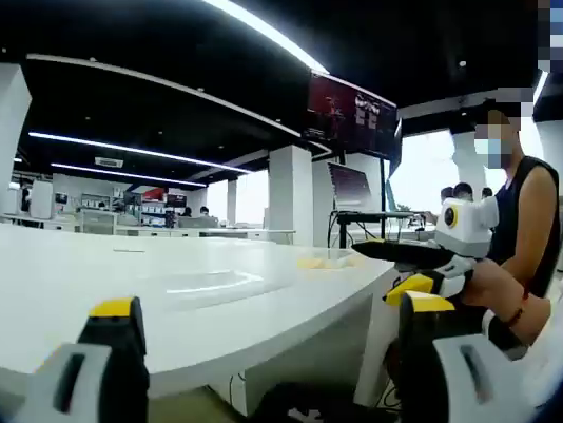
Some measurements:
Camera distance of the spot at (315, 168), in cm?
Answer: around 536.1 cm
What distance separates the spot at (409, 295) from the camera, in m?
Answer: around 0.093 m
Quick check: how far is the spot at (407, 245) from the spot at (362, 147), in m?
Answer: around 0.947 m
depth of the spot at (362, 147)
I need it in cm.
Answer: around 108.4 cm
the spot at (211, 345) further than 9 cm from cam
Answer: yes
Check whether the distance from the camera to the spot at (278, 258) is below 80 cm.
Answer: yes
